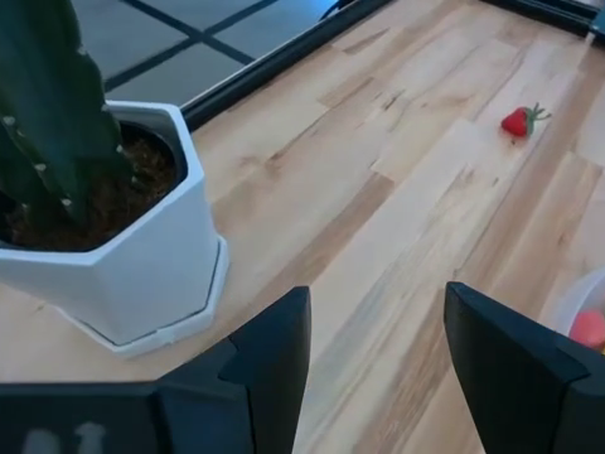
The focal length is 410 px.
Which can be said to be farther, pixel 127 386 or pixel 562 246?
pixel 562 246

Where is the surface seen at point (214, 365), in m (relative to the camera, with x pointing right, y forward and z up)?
(-0.014, 0.065, -0.022)

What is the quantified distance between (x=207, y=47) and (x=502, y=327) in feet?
7.811

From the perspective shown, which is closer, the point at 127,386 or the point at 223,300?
the point at 127,386

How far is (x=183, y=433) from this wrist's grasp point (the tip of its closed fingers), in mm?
74

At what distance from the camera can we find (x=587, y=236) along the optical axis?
1.297ft

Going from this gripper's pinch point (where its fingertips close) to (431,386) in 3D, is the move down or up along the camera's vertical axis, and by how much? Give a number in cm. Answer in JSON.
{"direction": "down", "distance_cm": 10.4}

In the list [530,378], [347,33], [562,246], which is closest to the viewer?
[530,378]

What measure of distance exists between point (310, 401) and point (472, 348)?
24.5 centimetres

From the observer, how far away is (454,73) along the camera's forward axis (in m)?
0.564

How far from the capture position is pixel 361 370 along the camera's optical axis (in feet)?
1.038

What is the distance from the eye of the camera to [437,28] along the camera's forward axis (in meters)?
0.642

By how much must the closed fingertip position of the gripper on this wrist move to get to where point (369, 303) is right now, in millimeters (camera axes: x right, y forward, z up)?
(39, 243, -46)

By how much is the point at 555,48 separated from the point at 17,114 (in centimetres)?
71.7

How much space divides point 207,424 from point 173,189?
0.233 m

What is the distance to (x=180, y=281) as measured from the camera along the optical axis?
0.948 ft

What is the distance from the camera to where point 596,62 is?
1.945 ft

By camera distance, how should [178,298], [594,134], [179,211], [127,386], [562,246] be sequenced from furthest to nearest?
1. [594,134]
2. [562,246]
3. [178,298]
4. [179,211]
5. [127,386]

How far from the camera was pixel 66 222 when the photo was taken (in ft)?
0.813

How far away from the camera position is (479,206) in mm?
418

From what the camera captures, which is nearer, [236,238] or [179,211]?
[179,211]

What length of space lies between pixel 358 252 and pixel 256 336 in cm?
31.3

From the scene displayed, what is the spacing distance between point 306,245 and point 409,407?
0.166m

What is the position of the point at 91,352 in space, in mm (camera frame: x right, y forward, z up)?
(-162, 327, -97)

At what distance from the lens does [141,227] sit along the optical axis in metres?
0.225

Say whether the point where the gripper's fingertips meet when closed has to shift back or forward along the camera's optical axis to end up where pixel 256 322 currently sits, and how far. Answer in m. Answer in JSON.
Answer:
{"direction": "back", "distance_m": 0.026}

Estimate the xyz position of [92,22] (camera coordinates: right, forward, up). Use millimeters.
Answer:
(-1138, 2324, 1116)
